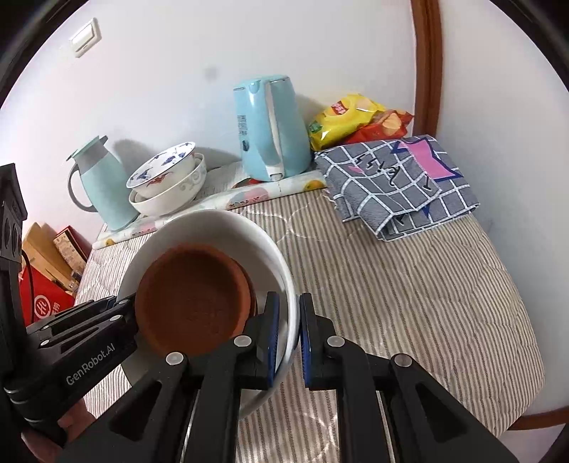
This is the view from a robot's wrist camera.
Question: Camera distance of the seemingly loose brown dish at column 194, row 303, in m? Leave out the unit.
Answer: 0.118

Question: Let me know the depth of the point at column 436, row 172. (Unit: m) Leave out the unit.
Answer: 0.314

Question: How far does the point at column 339, row 369 lie from the point of view of this shot, in m? Leave out the unit.
Answer: 0.066

Question: What's the spatial distance between the point at column 372, row 173 and the seemingly loose brown dish at column 194, row 303, in m? Leave out the unit.
Answer: 0.323

Question: please estimate depth for the point at column 397, row 326
(Unit: m) Leave out the unit.
Answer: 0.228

Question: how far between the point at column 436, row 172 and the point at column 397, row 326
(Unit: m) Leave out the unit.
Answer: 0.279

Question: quick q: the point at column 121, row 346 under 0.19 m from the cam?
Answer: yes

Question: what is distance of the point at column 292, row 137 to the camera
(Unit: m) Leave out the unit.
Answer: 0.369

